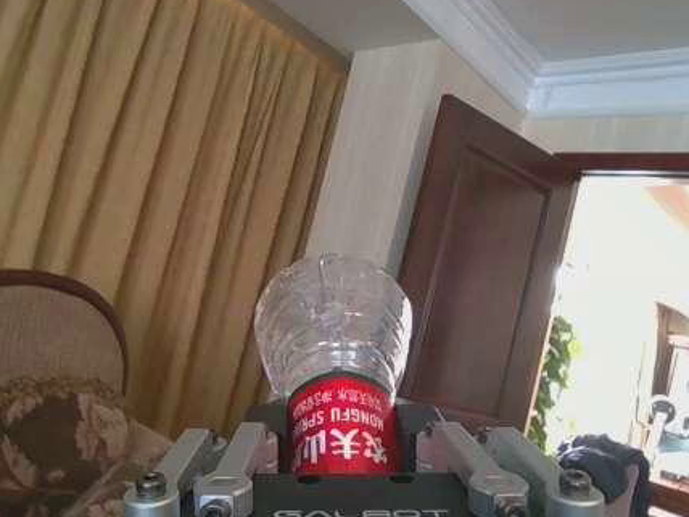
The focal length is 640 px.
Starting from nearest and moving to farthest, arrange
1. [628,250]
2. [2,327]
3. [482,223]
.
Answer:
[2,327] < [482,223] < [628,250]

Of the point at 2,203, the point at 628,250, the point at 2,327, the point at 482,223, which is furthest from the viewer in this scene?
the point at 628,250

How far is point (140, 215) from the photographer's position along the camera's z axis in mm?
2437

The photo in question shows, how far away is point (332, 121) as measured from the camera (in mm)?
3097

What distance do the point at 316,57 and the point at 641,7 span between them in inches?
54.62

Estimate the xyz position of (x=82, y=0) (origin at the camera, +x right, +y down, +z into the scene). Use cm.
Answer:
(-92.0, -90.5, 218.6)

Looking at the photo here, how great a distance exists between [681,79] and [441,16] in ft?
3.15

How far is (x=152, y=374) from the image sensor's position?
2507 millimetres

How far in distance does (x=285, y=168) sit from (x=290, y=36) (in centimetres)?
58.7

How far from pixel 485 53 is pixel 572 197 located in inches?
27.73

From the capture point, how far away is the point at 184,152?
253.4 cm

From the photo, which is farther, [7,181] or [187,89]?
[187,89]

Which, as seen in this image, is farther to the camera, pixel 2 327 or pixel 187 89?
pixel 187 89

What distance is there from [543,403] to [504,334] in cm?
55.6

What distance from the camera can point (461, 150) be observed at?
2.27 m

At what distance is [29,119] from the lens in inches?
82.28

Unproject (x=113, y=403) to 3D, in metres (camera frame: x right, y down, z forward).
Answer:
(-0.570, 0.357, 1.522)

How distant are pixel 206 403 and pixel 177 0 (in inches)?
65.51

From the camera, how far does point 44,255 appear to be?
215.8 cm

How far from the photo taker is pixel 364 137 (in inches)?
97.29

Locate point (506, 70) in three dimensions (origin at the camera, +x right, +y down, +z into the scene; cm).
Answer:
(66.1, -77.5, 266.6)

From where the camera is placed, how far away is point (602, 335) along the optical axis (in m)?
2.76

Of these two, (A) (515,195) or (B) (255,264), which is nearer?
(A) (515,195)
